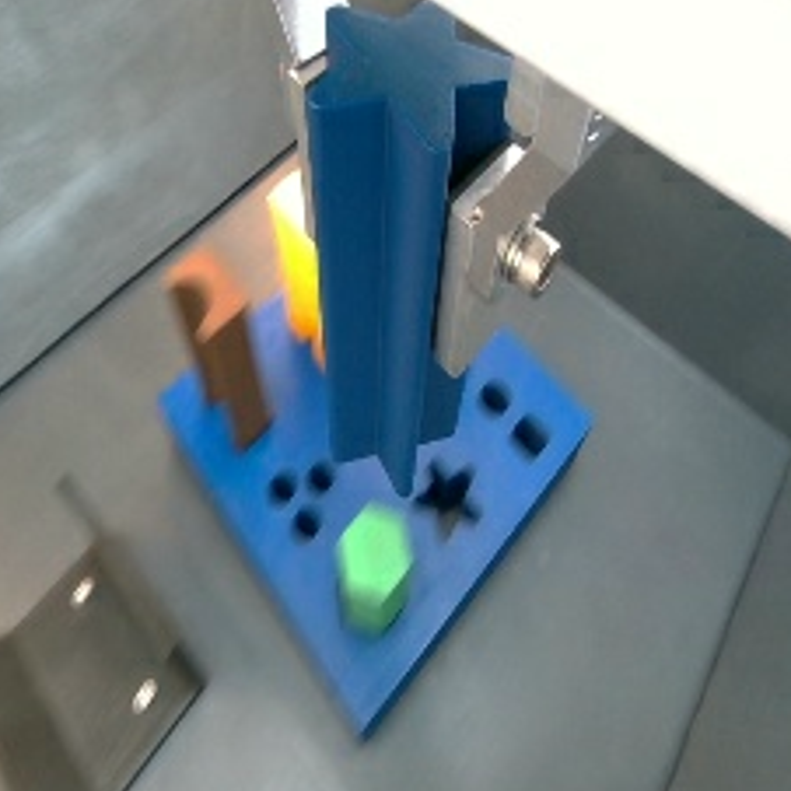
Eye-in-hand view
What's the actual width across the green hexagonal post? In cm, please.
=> 4.0
